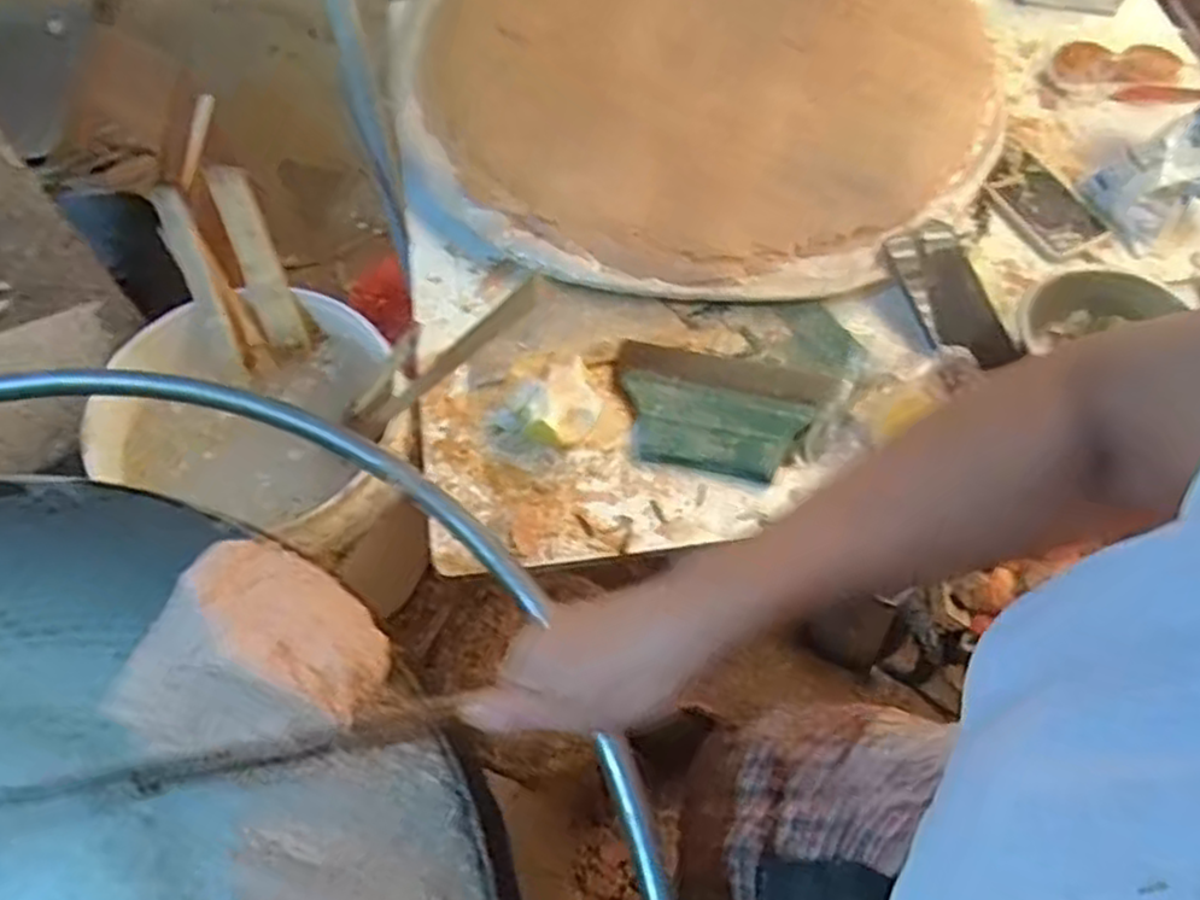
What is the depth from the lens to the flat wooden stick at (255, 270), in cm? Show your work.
Opposite edges: (215, 164), (294, 353)
True size parallel to the image plane ≈ 19.8 cm
Size in the image = √((294 - 215)² + (353 - 164)²) = 205 px
Focal length ≈ 860 px
Distance from the camera = focal length × true size / size in the image = 860 × 19.8 / 205 = 83.1 cm
